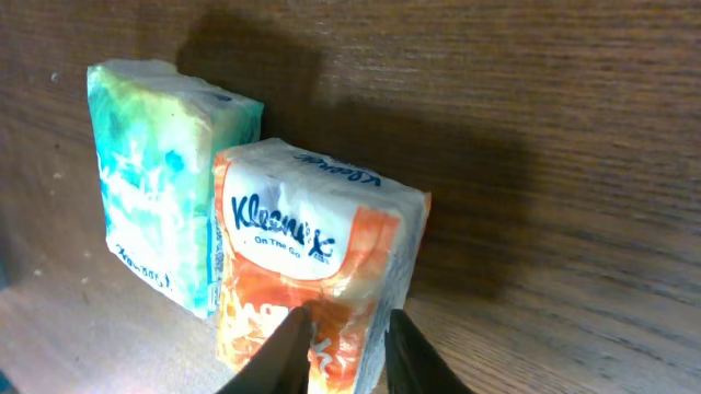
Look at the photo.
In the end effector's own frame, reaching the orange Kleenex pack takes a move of 1 cm left, 3 cm up and 0 cm back.
